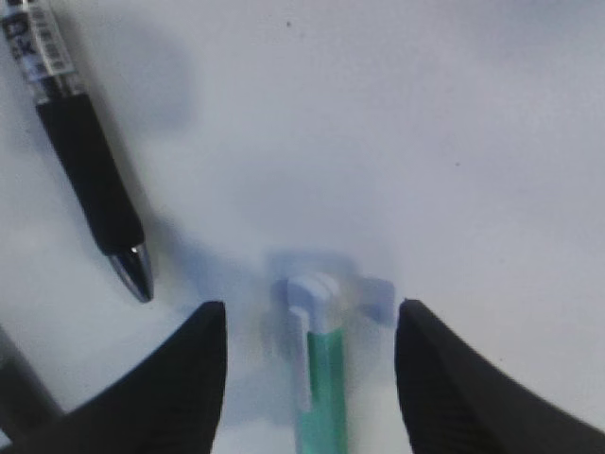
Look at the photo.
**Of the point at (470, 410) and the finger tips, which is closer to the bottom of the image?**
The point at (470, 410) is nearer the bottom of the image than the finger tips.

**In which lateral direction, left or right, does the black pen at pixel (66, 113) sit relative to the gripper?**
Left, no doubt.

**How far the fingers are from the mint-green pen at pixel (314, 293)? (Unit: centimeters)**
My estimate: 1.2 cm.

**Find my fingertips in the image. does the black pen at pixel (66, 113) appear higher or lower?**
The black pen at pixel (66, 113) is higher in the image.

